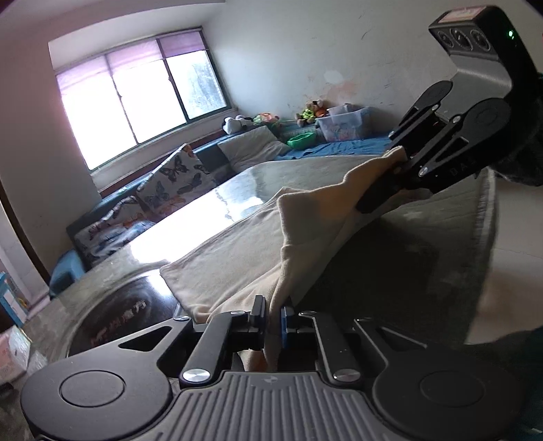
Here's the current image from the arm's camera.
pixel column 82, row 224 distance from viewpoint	160.8 cm
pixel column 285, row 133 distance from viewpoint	261.5 cm
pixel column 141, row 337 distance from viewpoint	7.4 cm
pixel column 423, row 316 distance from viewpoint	16.2 cm
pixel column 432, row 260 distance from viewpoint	20.8 cm
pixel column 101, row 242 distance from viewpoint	154.9 cm
